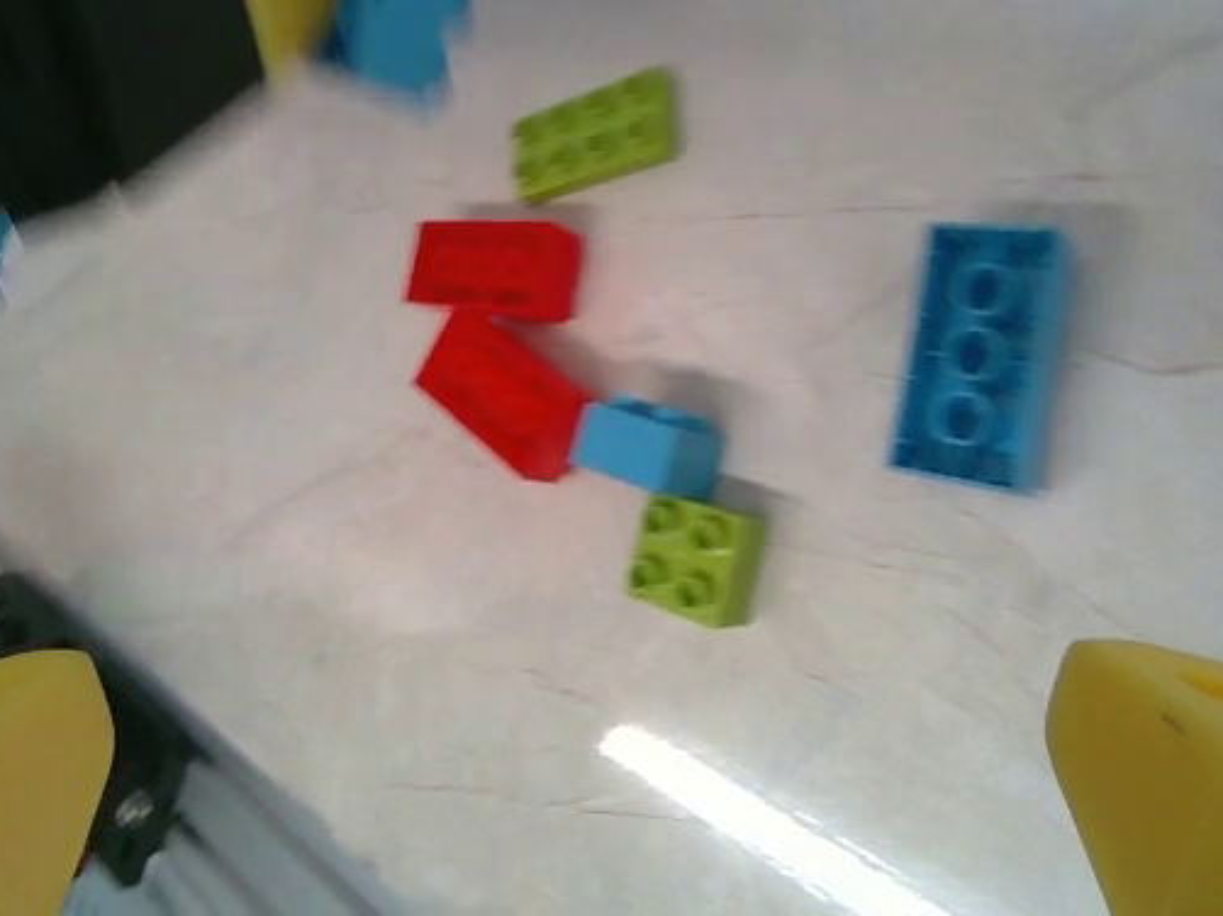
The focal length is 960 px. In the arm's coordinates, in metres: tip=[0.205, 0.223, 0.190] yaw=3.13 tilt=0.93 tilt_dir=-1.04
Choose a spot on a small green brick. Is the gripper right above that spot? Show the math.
Small green brick: pixel (615, 130)
Spot straight below the gripper: (991, 649)
Error right in the picture: about -0.096 m
Error up in the picture: about 0.170 m
Picture right, in the arm's axes = (cos(yaw), sin(yaw)) = (cos(3.13), sin(3.13)) = (-1.000, 0.012)
Picture up, in the arm's axes = (-sin(yaw), cos(yaw)) = (-0.012, -1.000)
Move = error right * picture right + error up * picture up = -0.096 * (-1.000, 0.012) + 0.170 * (-0.012, -1.000) = (0.094, -0.171) m
New position = tip + move = (0.205, 0.223) + (0.094, -0.171) = (0.299, 0.052) m
Length of the move = sqrt(0.094^2 + (-0.171)^2) = 0.195 m
Lined up (within 0.02 m)? 0.195 >= 0.02, so no
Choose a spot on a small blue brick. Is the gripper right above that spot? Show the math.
Small blue brick: pixel (654, 447)
Spot straight below the gripper: (991, 649)
Error right in the picture: about -0.076 m
Error up in the picture: about 0.055 m
Picture right, in the arm's axes = (cos(yaw), sin(yaw)) = (cos(3.13), sin(3.13)) = (-1.000, 0.012)
Picture up, in the arm's axes = (-sin(yaw), cos(yaw)) = (-0.012, -1.000)
Move = error right * picture right + error up * picture up = -0.076 * (-1.000, 0.012) + 0.055 * (-0.012, -1.000) = (0.075, -0.056) m
New position = tip + move = (0.205, 0.223) + (0.075, -0.056) = (0.280, 0.167) m
Length of the move = sqrt(0.075^2 + (-0.056)^2) = 0.094 m
Lined up (within 0.02 m)? 0.094 >= 0.02, so no
